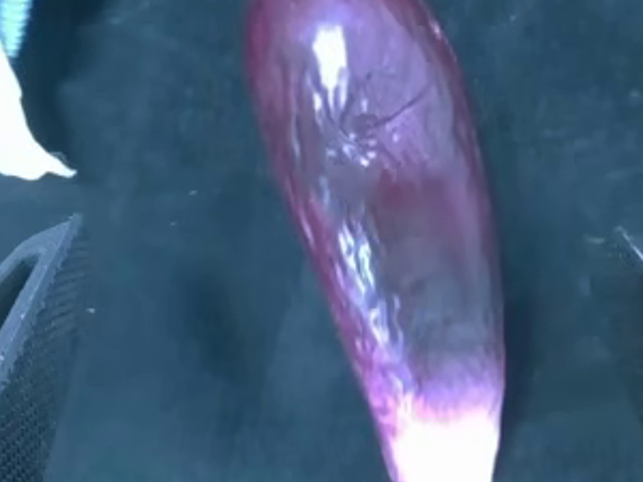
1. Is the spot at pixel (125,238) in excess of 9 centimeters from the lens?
Yes
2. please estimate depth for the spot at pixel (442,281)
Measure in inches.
~5.7 inches
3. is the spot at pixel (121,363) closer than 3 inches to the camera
No
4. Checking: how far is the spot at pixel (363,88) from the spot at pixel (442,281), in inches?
~1.7 inches
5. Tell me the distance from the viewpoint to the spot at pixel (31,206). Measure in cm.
~16.9 centimeters
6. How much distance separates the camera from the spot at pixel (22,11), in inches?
~5.4 inches
